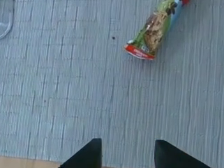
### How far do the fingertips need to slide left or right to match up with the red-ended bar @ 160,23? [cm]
5.0cm right

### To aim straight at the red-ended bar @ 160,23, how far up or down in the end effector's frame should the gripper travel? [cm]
6.4cm up

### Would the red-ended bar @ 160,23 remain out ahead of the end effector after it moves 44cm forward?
no

